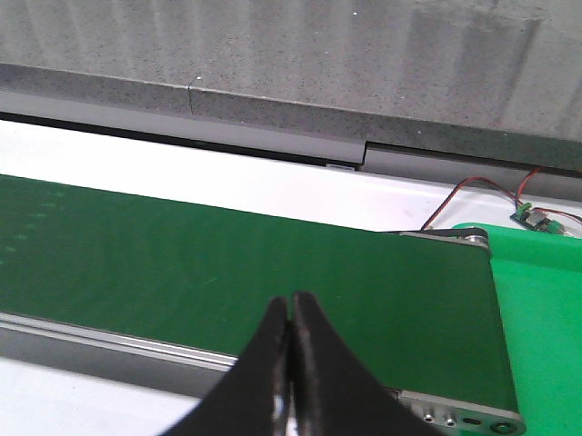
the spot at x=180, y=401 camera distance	35.9 cm.
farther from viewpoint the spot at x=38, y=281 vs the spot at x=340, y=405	The spot at x=38, y=281.
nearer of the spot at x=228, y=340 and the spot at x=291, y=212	The spot at x=228, y=340.
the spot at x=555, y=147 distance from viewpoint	50.9 cm.
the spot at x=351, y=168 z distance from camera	60.7 cm.
